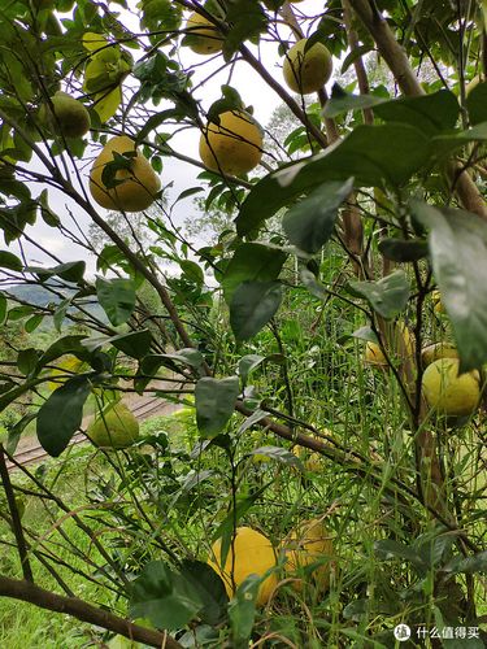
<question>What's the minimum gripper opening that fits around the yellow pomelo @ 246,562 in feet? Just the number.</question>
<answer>0.5</answer>
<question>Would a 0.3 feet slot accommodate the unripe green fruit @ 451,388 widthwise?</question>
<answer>No</answer>
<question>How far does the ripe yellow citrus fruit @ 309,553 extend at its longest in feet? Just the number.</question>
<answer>0.4</answer>
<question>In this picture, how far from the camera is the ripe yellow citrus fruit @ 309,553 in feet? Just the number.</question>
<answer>5.0</answer>
